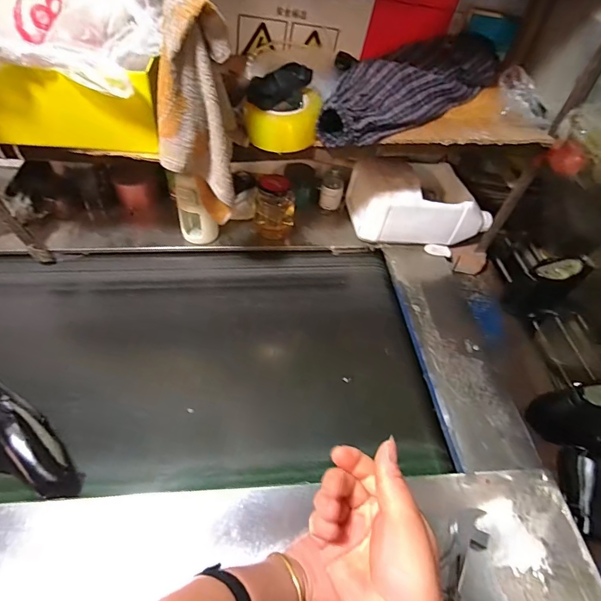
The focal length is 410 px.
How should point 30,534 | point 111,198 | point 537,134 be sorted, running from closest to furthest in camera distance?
point 30,534
point 537,134
point 111,198

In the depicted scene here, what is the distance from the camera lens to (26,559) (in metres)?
0.478

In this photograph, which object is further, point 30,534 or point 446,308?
point 446,308

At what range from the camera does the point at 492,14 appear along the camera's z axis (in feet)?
2.492

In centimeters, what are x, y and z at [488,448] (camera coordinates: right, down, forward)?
(28.7, 22.7, 62.9)

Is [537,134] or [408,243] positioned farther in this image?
[408,243]

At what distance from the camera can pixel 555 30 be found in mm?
689

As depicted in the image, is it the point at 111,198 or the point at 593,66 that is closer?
the point at 593,66

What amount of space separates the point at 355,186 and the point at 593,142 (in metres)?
0.444

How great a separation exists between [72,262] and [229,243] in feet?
1.063

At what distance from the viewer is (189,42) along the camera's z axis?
17.62 inches

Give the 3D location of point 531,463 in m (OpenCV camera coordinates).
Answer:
(0.341, 0.241, 0.609)

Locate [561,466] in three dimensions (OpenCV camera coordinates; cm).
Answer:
(39.6, 25.3, 62.9)

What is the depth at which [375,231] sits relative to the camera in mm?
866

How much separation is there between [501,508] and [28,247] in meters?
0.921

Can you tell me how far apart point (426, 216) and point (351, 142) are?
0.981 ft

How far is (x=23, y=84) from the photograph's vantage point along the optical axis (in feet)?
1.621

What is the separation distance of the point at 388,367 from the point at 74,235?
0.703 metres

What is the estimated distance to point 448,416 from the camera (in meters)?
0.662

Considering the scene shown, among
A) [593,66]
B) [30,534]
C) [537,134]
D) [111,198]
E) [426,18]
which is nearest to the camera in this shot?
[30,534]

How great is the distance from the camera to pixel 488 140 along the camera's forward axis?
2.167 ft

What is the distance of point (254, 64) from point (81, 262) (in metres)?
0.517

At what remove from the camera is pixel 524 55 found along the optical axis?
2.463 feet
